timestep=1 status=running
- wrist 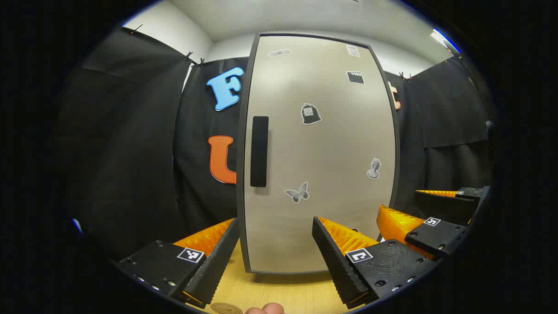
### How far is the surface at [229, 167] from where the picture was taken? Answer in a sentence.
It's 73.7 cm away.

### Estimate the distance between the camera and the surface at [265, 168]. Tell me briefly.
Roughly 26.7 cm from the viewpoint.

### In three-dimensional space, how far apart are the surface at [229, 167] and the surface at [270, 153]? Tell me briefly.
~51.5 cm

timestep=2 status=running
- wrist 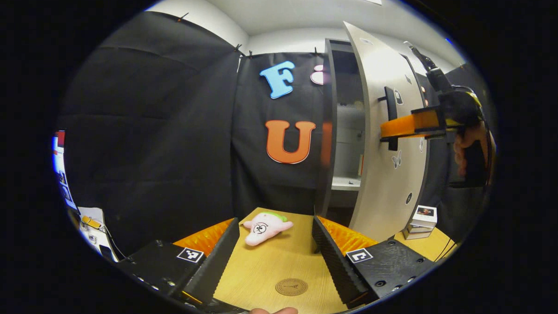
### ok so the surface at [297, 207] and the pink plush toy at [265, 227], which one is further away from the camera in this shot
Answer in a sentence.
The surface at [297, 207] is farther.

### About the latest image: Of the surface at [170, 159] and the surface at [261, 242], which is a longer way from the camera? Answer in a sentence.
The surface at [170, 159] is further.

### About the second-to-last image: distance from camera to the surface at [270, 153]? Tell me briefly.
About 28.5 cm.

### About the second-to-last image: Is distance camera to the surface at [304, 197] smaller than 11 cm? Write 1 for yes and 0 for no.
0

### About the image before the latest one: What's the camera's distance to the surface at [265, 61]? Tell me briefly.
Around 29.6 cm.

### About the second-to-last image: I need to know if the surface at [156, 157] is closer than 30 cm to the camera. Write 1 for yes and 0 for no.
0

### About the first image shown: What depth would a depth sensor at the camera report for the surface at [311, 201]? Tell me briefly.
28.5 cm.

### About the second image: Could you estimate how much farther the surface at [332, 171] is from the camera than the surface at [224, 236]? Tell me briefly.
About 29.2 cm further away.

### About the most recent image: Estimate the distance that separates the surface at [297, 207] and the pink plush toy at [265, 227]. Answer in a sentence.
I'd say 38.3 cm.

